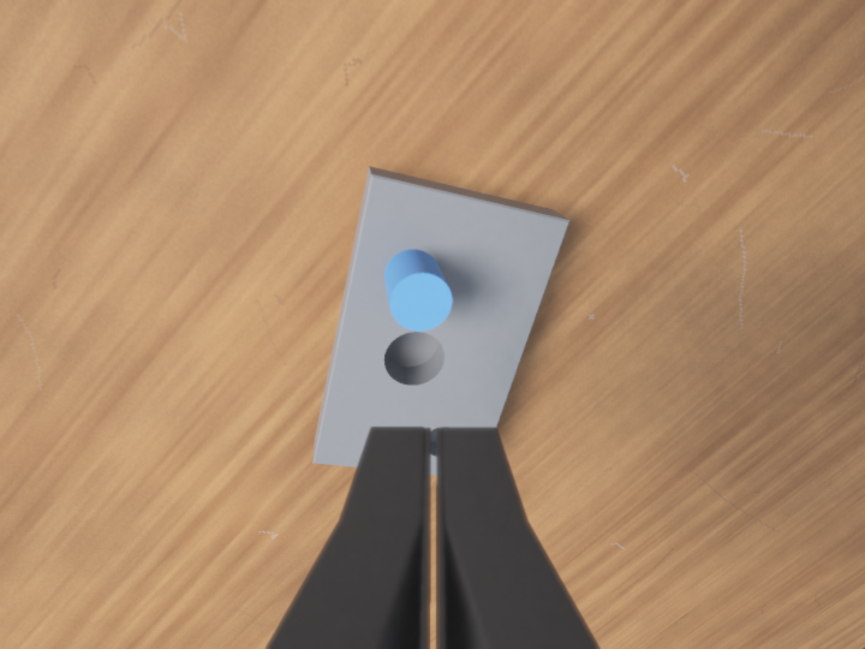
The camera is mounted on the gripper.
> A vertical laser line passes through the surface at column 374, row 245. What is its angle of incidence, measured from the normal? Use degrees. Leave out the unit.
0
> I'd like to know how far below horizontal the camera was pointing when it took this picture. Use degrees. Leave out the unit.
63
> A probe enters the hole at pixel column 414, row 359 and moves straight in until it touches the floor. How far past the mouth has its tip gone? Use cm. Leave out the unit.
1
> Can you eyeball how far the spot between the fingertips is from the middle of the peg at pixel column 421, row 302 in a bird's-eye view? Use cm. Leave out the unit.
1
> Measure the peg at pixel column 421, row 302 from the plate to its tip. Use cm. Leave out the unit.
2
